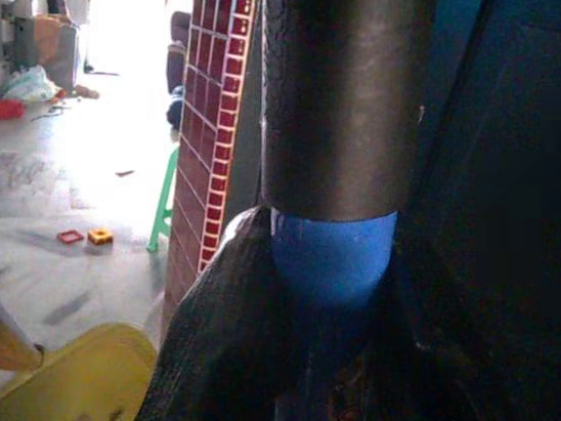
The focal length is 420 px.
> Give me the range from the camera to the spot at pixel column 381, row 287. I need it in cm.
6.8
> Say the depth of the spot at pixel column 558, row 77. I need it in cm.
38.2
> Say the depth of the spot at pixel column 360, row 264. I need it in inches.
2.5
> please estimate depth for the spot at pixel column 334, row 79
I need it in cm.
5.5
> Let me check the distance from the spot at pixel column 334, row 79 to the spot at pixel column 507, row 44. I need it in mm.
420
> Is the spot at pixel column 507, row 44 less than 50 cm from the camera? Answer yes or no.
yes
